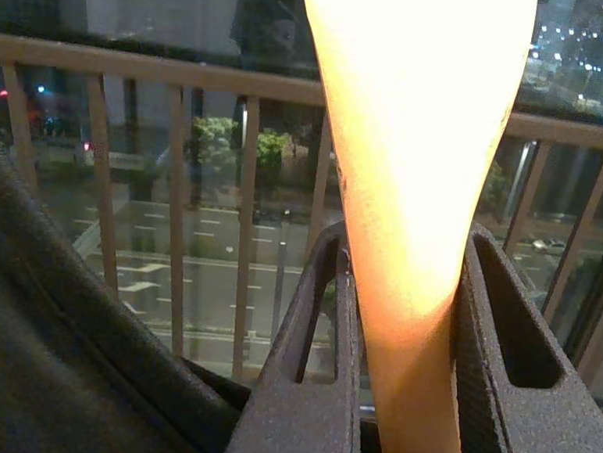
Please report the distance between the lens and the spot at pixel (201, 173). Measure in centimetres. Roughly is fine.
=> 98 centimetres
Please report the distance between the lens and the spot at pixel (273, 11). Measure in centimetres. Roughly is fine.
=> 90 centimetres
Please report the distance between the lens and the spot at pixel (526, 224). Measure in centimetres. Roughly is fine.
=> 99 centimetres
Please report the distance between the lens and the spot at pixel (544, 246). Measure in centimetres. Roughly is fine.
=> 101 centimetres
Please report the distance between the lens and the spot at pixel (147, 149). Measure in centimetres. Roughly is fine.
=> 97 centimetres
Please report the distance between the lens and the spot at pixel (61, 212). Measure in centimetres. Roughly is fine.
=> 104 centimetres
